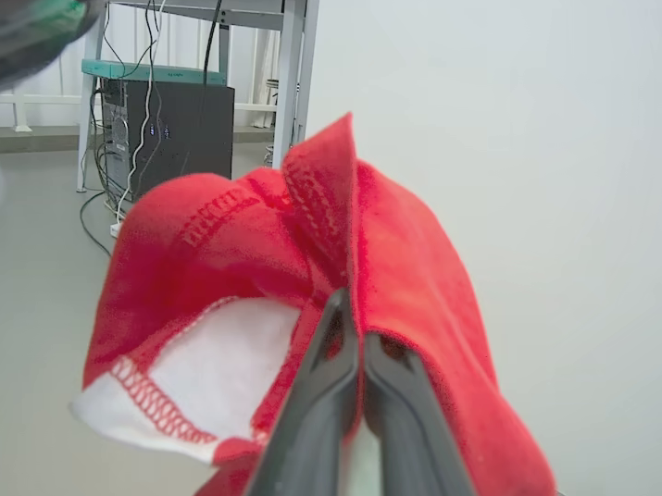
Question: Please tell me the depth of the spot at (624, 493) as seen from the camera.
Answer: 58.1 cm

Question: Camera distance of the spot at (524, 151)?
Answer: 59.5 cm

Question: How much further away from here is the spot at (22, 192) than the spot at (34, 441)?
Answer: 106.7 cm

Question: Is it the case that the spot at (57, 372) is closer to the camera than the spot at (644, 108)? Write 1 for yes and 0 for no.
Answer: 0

